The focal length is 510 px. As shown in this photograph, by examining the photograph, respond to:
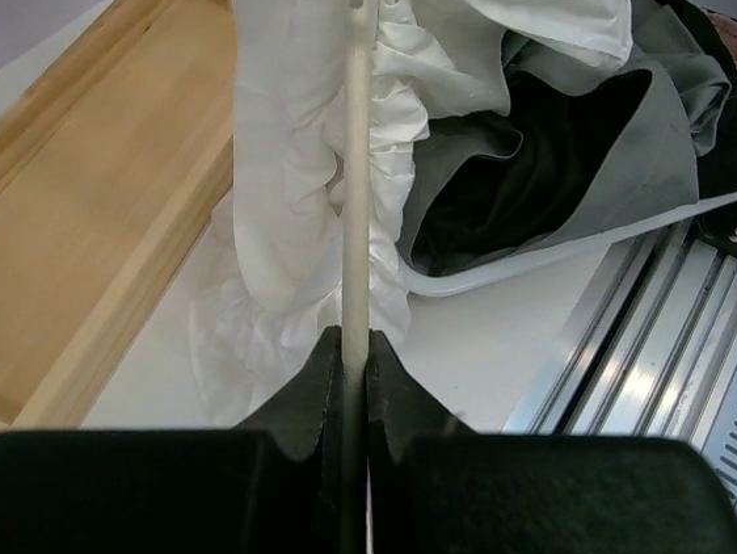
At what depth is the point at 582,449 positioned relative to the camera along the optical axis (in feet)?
0.110

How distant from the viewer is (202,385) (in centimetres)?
42.5

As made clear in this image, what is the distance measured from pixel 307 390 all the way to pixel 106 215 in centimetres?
48.4

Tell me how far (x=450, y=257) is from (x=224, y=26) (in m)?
0.469

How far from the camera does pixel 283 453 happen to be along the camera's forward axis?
4.1 cm

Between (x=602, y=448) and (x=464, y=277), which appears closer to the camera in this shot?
(x=602, y=448)

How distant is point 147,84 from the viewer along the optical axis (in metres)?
0.584

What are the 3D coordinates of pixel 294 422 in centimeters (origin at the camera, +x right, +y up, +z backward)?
(-1.1, -2.2, -7.8)

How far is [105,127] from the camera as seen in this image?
554 millimetres

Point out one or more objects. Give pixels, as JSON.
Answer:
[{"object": "pale hanger", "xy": [357, 188]}]

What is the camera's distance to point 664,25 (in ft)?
1.314

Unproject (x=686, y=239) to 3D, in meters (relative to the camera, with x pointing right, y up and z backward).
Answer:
(0.303, 0.036, -0.484)

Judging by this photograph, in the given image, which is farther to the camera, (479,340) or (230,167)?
(230,167)

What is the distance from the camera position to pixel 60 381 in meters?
0.377

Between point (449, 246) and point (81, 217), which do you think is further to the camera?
point (81, 217)

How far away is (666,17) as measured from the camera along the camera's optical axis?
400 mm

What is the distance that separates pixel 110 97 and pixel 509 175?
0.479 meters

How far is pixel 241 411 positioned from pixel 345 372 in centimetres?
33.2
